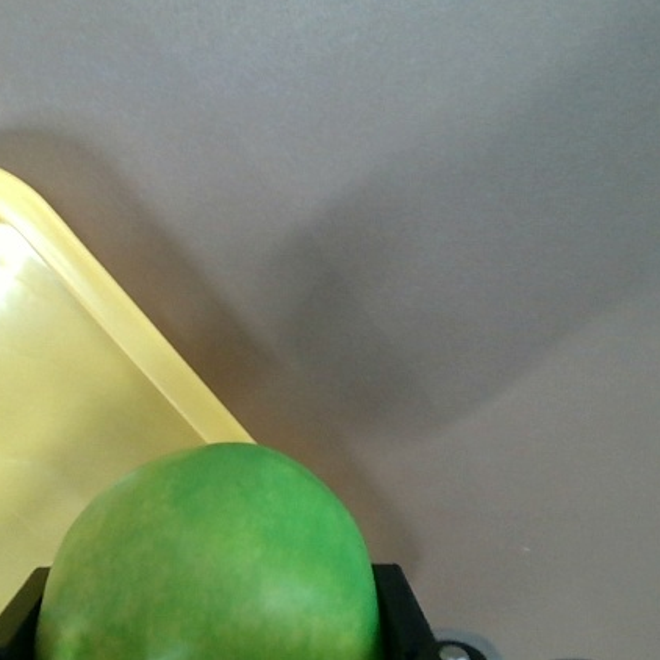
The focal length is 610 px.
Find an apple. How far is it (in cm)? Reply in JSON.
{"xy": [207, 596], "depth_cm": 11.5}
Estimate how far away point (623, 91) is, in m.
0.201
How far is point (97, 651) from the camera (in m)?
0.114
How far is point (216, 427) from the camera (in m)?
0.215
